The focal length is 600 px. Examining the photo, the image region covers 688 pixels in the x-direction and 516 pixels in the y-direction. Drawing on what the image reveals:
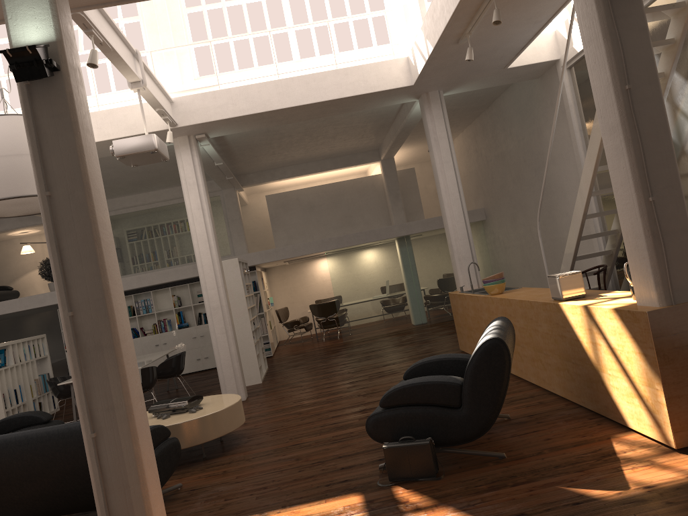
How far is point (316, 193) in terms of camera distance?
18.1m

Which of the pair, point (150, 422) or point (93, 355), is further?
point (150, 422)

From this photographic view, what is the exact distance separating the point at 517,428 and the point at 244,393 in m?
6.02

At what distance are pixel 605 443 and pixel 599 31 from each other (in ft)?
11.8

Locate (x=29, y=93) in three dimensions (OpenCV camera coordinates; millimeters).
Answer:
(-2450, -1278, 4637)

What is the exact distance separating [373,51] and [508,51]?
289cm

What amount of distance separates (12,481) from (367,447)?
11.4ft

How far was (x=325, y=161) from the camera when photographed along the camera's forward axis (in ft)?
57.7

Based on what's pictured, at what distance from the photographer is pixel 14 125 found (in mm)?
7503

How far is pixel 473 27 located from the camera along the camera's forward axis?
27.4 ft

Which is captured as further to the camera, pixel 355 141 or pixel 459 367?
pixel 355 141

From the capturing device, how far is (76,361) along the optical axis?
461cm

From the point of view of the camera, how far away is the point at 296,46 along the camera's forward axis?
38.2ft

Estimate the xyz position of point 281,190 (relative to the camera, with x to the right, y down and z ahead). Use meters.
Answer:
(-2.23, -2.43, 21.42)

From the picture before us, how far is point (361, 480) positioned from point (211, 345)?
11.8 metres

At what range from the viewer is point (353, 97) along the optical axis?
10.6 m

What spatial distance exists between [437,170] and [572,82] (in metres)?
2.83

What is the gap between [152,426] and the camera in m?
6.07

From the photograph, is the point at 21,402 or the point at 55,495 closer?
the point at 55,495

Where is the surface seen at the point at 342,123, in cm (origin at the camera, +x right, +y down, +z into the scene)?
(-4, -310, 1378)

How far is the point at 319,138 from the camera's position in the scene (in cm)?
1480

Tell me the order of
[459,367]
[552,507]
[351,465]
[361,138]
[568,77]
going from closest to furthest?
[552,507] → [351,465] → [459,367] → [568,77] → [361,138]

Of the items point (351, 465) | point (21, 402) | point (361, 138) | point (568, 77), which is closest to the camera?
point (351, 465)
